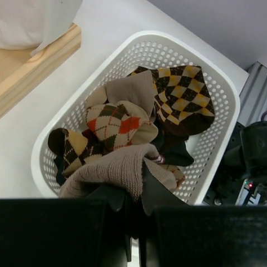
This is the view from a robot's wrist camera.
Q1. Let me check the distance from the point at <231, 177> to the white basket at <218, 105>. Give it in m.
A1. roughly 0.140 metres

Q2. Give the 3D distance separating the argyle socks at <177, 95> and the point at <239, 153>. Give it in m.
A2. roughly 0.164 metres

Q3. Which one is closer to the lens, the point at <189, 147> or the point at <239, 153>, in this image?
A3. the point at <239, 153>

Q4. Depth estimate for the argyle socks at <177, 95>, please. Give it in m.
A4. roughly 0.445 metres

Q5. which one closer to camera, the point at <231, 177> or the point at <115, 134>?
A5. the point at <115, 134>

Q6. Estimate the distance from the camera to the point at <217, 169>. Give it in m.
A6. roughly 0.418 metres

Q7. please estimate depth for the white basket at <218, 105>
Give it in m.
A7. roughly 0.431 metres

